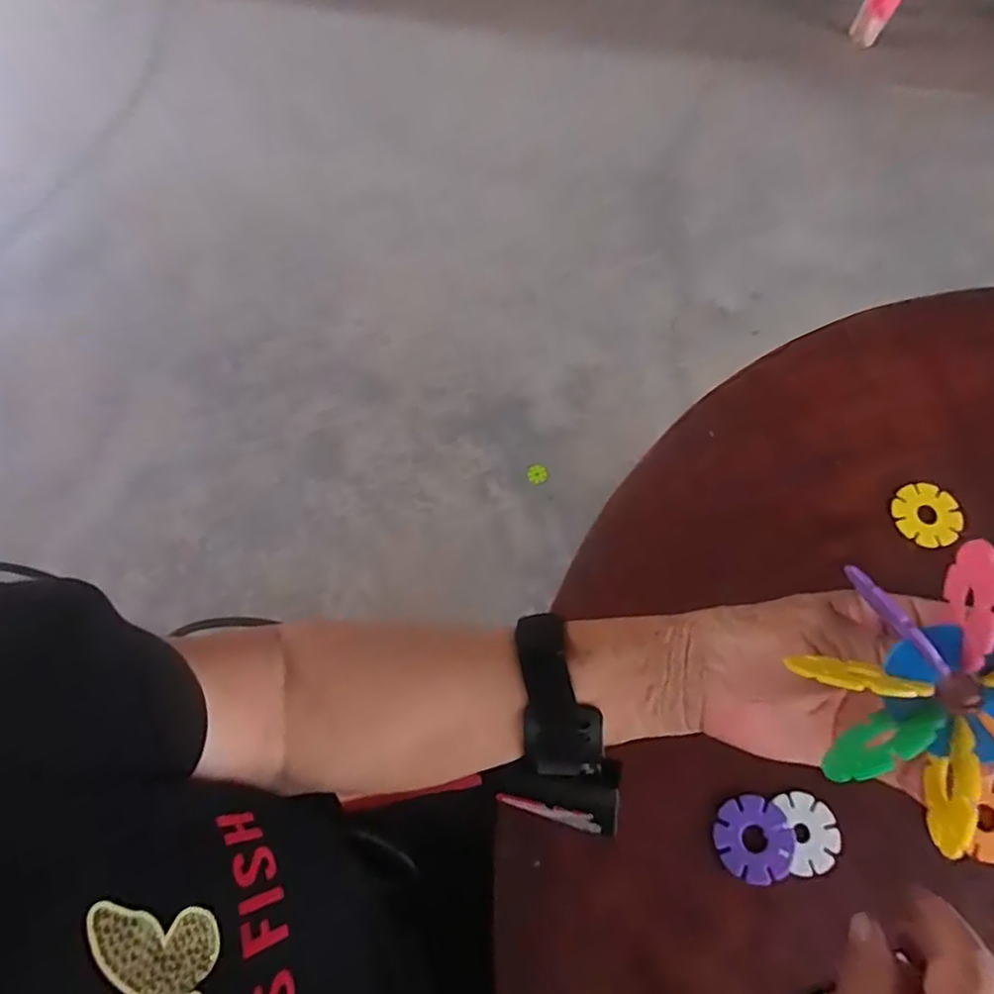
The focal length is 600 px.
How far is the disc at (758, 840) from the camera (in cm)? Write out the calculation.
Opposite edges: (754, 795), (754, 886)
True size ≈ 5.2 cm
Apparent size = 886 - 795 = 91 px
Distance = focal length × true size / apparent size = 600 × 5.2 / 91 = 34.3 cm
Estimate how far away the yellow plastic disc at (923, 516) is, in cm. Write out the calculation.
Opposite edges: (890, 516), (964, 516)
True size ≈ 5.0 cm
Apparent size = 964 - 890 = 74 px
Distance = focal length × true size / apparent size = 600 × 5.0 / 74 = 40.5 cm
